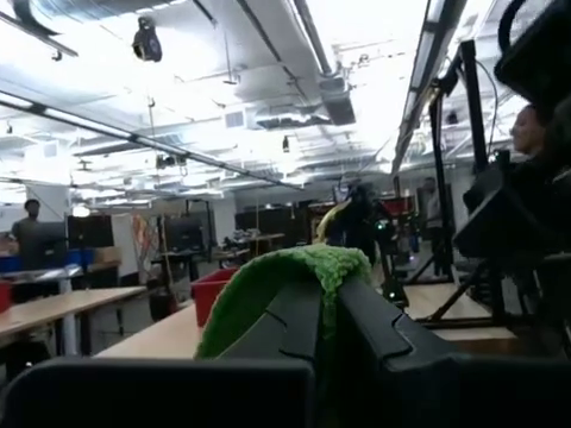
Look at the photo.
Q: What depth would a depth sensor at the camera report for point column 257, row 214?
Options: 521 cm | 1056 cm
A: 521 cm
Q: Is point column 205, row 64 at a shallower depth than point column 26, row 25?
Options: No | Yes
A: No
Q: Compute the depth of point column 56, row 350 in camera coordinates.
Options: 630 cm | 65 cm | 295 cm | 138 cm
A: 295 cm
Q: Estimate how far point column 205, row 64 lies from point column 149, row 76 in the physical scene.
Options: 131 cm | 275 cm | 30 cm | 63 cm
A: 63 cm
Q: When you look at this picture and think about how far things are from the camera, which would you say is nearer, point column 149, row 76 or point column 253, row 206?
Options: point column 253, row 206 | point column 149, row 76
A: point column 149, row 76
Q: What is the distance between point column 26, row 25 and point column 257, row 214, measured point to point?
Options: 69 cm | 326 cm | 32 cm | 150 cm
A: 326 cm
